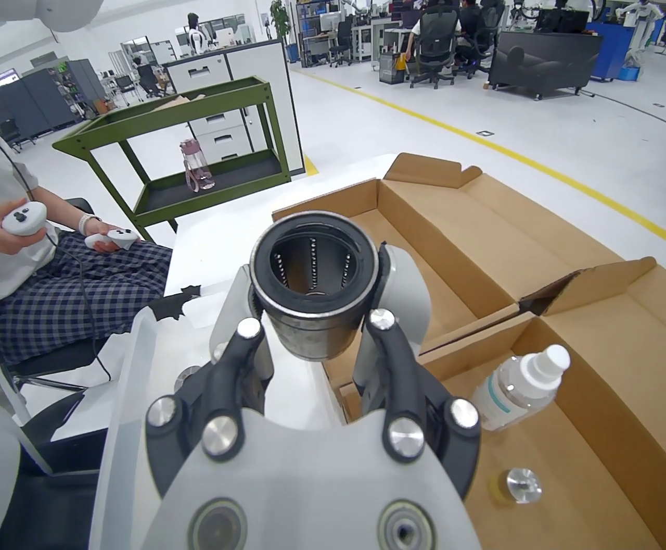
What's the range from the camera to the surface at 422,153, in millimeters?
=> 1989 millimeters
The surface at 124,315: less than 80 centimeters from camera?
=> yes
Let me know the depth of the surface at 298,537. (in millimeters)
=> 42 millimeters
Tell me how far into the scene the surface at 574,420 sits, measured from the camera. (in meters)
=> 0.22 meters
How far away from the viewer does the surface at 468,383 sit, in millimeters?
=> 265 millimeters
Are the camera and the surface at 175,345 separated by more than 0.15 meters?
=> yes
